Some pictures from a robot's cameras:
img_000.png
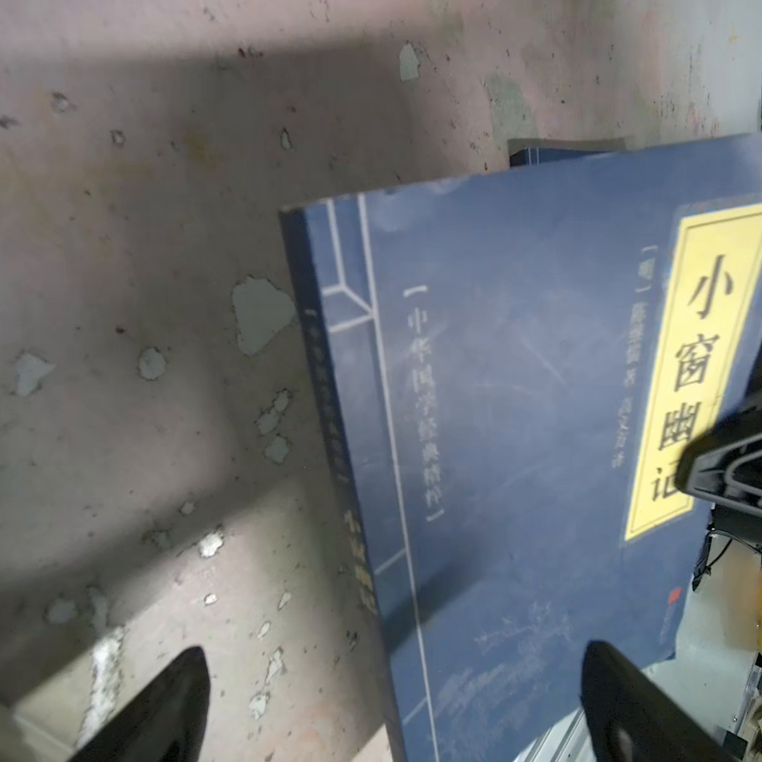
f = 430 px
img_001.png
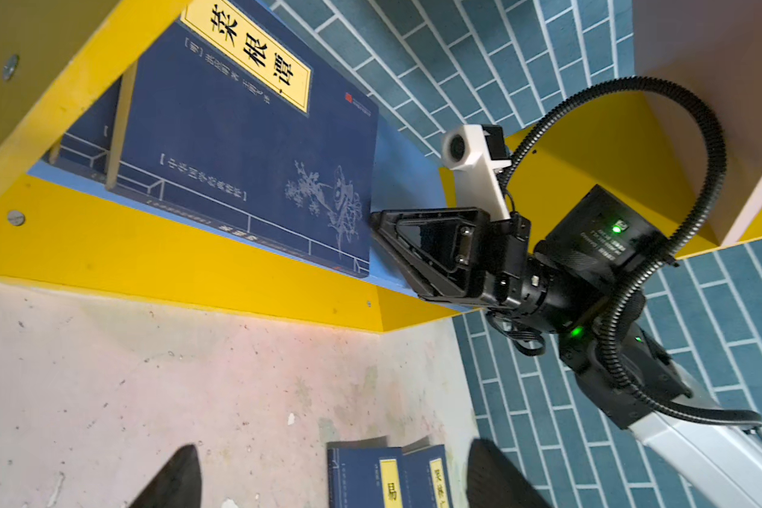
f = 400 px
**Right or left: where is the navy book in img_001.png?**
left

